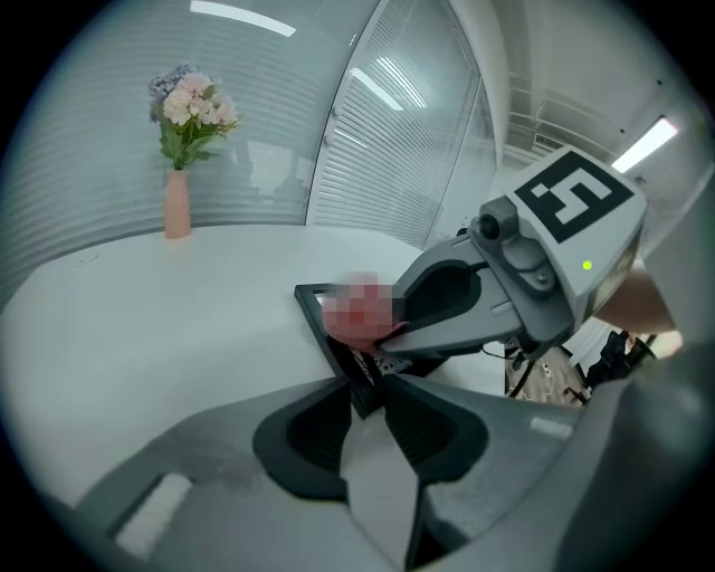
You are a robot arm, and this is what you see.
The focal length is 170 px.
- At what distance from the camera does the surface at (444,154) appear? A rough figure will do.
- 0.86 m
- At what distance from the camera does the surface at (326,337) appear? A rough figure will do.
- 0.14 m
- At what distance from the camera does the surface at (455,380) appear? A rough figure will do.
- 0.15 m
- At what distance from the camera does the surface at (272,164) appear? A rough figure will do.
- 0.36 m
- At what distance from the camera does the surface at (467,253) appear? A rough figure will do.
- 0.12 m
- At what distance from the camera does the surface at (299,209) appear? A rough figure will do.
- 0.49 m
